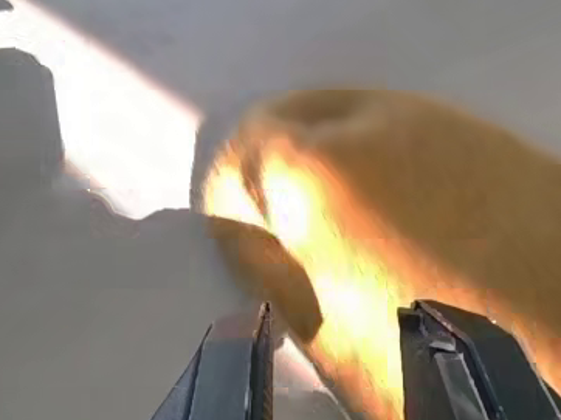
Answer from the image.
* **distance from the surface at (512, 273) to the surface at (30, 3) (metres):** 0.219
* **the surface at (512, 273) depth (from camera) (metres):** 0.111
* **depth of the surface at (422, 248) (metres):** 0.115
* **range the surface at (124, 227) to the surface at (454, 318) (metres):** 0.104
